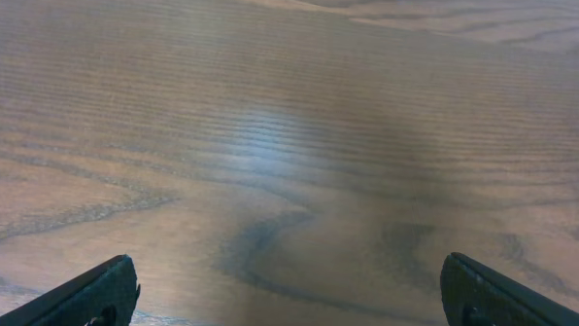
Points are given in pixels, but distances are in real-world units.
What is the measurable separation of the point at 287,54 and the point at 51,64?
0.17 metres

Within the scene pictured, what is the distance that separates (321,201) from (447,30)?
0.21 metres

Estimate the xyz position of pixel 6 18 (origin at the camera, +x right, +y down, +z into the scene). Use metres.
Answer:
(-0.210, -0.108, 0.228)

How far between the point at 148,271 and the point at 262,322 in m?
0.07

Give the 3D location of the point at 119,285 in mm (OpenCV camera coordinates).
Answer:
(-47, 34, 86)

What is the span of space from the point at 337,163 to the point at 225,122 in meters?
0.08

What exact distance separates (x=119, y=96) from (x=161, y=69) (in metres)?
0.04

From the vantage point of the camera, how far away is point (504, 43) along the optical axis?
0.29 m

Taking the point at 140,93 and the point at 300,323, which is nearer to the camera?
the point at 300,323

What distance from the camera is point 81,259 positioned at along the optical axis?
16.2 cm

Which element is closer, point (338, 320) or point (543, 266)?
point (338, 320)

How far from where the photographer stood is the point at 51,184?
178mm

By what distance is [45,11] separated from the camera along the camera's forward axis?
23.6 centimetres

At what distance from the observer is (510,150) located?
0.769 feet

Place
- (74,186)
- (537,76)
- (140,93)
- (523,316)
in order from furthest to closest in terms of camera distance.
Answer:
(537,76), (140,93), (74,186), (523,316)

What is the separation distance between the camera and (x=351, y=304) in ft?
0.56

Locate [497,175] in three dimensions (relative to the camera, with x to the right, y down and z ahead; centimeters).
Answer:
(14.6, 0.9, 22.2)

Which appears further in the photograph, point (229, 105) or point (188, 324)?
point (229, 105)

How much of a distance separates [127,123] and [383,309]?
19.1cm

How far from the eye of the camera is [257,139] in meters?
0.21

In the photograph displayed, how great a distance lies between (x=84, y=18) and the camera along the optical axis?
238mm

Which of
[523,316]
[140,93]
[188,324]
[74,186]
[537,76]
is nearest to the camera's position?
[523,316]

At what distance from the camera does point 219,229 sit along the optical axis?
180 mm
